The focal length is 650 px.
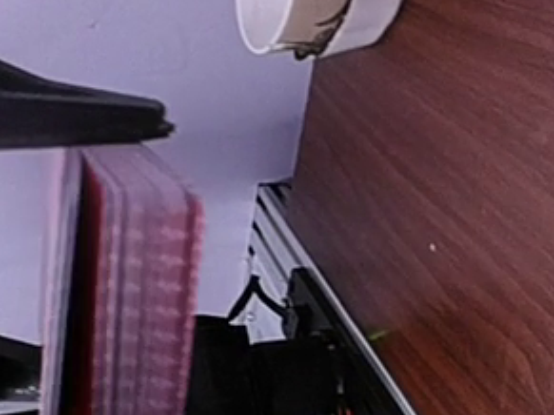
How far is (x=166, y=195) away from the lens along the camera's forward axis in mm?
86

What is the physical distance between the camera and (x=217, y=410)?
1.303 ft

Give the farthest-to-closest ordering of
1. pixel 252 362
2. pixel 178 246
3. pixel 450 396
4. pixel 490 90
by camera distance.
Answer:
pixel 252 362
pixel 450 396
pixel 490 90
pixel 178 246

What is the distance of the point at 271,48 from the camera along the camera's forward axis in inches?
15.68

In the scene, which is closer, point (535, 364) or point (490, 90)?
point (535, 364)

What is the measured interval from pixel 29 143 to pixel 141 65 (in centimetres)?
44.0

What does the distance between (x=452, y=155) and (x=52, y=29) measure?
1.101 ft

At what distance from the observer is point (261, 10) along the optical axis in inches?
16.72

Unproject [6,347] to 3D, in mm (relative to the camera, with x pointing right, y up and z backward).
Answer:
(-75, -39, -166)

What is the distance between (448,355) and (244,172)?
1.041ft

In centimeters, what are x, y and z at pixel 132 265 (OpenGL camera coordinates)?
(-2.0, -0.8, -8.6)

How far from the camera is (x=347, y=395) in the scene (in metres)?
0.454

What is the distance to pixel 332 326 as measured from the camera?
47.9 centimetres

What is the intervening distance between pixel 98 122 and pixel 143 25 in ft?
1.407

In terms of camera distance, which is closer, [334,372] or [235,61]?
[334,372]

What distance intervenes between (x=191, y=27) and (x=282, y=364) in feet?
0.937

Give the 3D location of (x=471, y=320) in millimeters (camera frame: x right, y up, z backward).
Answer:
(105, -61, -336)

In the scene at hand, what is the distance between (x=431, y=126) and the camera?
366mm

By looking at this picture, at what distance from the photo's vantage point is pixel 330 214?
49.6 centimetres

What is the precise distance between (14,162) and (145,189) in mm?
495

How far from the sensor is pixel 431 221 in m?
0.370

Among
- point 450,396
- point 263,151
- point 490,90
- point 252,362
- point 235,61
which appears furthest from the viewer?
point 263,151

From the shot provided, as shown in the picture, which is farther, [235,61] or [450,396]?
[235,61]
